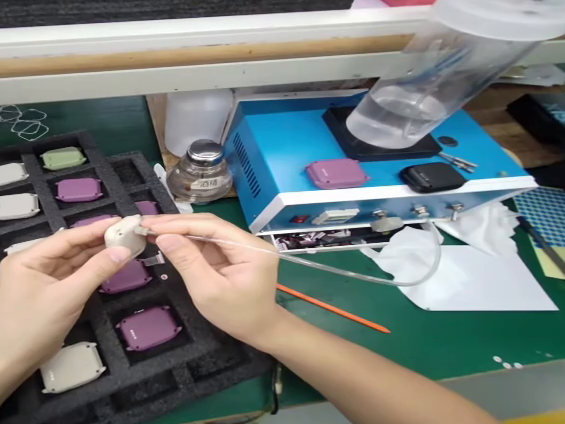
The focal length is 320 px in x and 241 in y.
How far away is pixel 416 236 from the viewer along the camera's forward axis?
0.47 m

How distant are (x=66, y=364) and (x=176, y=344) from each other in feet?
0.31

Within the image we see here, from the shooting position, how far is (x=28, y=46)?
17.1 cm

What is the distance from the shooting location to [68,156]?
1.075 ft

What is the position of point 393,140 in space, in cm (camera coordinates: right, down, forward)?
(9.6, -9.0, 35.8)

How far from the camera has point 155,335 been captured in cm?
26.2

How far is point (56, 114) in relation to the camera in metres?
0.45

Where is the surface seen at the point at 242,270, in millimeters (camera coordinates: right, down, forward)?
(-27, 53, 225)

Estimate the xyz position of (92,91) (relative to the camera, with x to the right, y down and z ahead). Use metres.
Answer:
(-0.148, -0.131, 0.227)

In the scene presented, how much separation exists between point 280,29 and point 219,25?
4.6 centimetres

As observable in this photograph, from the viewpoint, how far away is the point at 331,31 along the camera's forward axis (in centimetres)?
27.0

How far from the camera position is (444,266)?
481mm

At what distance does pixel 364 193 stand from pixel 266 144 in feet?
0.35

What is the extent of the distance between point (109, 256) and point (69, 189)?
0.17m

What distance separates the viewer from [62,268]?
8.49 inches

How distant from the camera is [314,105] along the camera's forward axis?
40.3cm

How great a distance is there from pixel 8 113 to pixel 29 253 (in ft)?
1.45

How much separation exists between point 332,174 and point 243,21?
17.7cm
